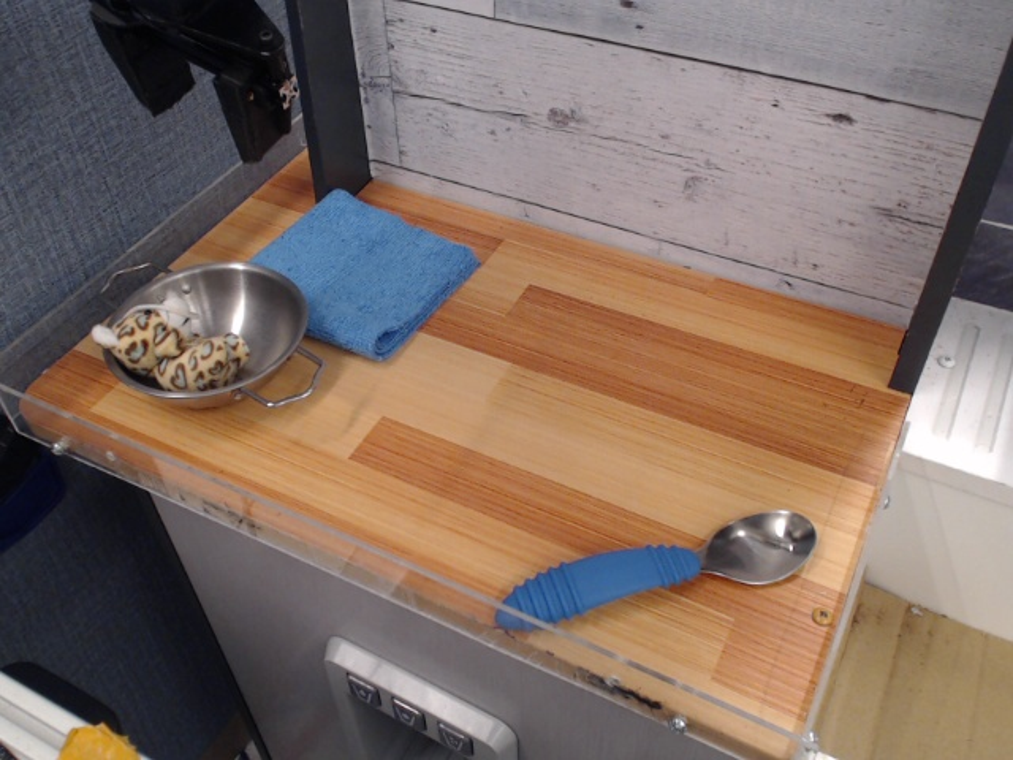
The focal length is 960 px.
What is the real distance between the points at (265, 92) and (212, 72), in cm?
2.8
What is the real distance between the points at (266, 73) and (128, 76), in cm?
7.7
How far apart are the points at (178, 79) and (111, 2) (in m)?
0.047
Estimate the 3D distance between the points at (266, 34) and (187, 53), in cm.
4.7
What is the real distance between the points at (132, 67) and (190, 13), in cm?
5.6
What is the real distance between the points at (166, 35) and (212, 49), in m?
0.021
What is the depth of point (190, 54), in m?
0.382
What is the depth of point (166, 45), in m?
0.387
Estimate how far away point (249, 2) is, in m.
0.364
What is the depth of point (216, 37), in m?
0.355
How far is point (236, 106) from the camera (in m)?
0.373
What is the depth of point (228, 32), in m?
0.356
